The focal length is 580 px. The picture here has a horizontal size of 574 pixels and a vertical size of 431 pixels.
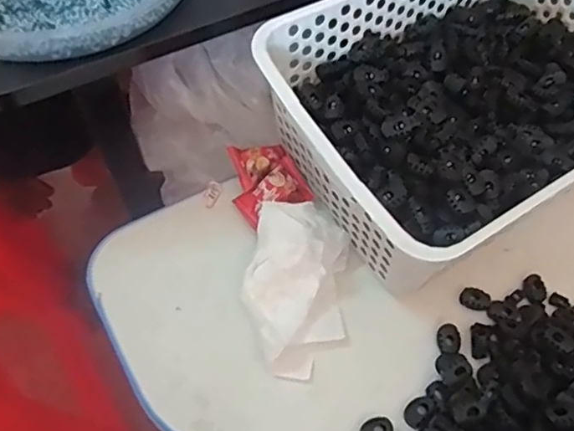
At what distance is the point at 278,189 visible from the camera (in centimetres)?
45.0

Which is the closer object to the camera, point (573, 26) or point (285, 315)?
point (285, 315)

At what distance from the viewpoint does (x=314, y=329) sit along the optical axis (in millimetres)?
413

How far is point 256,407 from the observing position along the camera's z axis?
0.392 m

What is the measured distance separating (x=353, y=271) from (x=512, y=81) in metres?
0.206

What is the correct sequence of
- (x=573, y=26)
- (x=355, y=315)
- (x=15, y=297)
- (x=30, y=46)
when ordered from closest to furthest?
(x=30, y=46), (x=355, y=315), (x=573, y=26), (x=15, y=297)

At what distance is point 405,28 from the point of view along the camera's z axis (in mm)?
483

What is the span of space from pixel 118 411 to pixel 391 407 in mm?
749

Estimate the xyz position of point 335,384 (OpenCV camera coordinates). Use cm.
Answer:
(3.4, 11.7, 39.9)

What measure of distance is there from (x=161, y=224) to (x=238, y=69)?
0.136m

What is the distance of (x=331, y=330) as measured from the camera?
1.355 feet

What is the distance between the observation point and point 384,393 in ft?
1.290

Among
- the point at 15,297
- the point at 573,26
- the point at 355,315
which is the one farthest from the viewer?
the point at 15,297

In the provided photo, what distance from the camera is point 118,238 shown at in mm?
451

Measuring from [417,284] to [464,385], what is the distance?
0.080 meters

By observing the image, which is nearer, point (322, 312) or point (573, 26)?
point (322, 312)

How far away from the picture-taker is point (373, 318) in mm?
422

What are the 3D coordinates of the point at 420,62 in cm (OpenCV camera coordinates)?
(11.0, -12.5, 46.6)

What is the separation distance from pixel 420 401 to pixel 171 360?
17.4 cm

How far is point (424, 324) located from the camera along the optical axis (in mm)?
418

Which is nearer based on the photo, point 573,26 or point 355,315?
point 355,315

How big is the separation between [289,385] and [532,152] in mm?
249

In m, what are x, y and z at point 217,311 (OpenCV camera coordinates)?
(-0.049, 0.070, 0.425)
